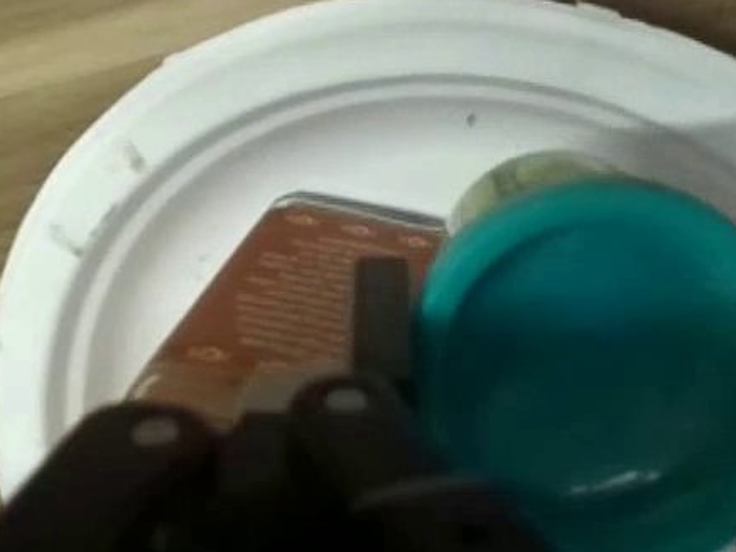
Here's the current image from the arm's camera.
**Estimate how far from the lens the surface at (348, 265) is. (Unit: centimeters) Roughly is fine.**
Roughly 23 cm.

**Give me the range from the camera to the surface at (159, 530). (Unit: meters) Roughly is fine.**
Roughly 0.11 m.

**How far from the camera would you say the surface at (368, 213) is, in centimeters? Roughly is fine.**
Roughly 25 cm.

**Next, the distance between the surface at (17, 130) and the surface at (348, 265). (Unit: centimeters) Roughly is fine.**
Roughly 9 cm.

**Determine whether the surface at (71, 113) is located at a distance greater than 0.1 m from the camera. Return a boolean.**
True

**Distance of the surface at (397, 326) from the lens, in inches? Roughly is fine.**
Roughly 6 in.

